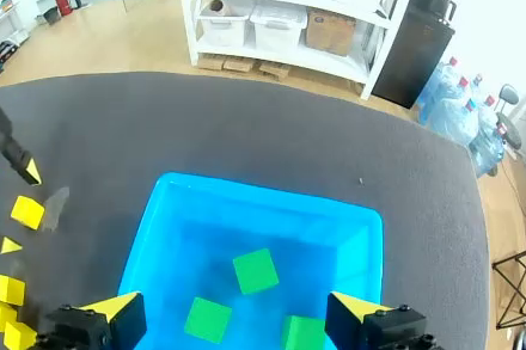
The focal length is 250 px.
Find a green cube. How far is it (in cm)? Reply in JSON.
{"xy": [256, 272], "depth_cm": 18.6}
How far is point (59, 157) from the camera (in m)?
0.280
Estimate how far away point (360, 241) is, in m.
0.182
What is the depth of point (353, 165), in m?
0.269
